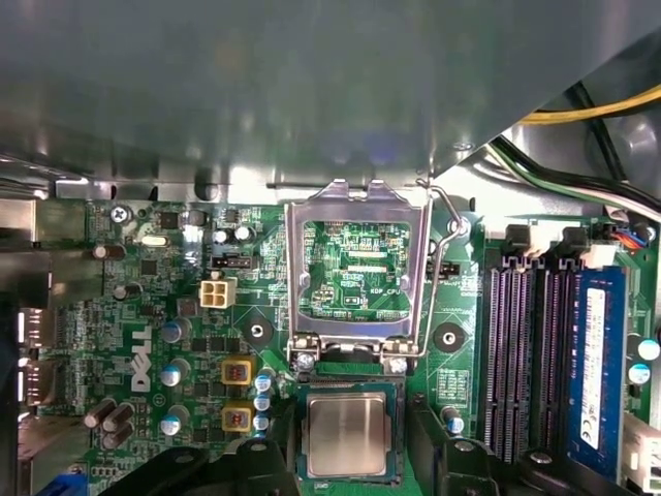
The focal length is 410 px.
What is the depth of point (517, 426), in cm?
15.6
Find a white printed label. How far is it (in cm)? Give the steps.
Location: (593, 369)
Edge pixels: (589, 444), (596, 289)
Apparent size = √((596 - 589)² + (444 - 289)²) = 155 px
Physical size ≈ 5.3 cm
Depth = focal length × physical size / apparent size = 410 × 5.3 / 155 = 14.0 cm
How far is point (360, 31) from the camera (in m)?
0.044
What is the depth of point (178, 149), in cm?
10.6
